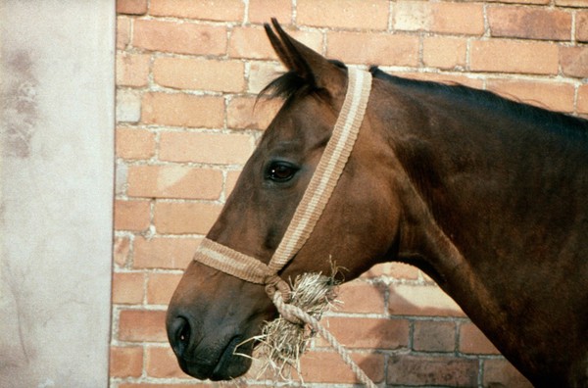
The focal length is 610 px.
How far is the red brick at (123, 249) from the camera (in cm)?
244.3
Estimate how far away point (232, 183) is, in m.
2.457
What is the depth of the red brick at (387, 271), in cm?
249.8
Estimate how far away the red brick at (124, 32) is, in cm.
243.6
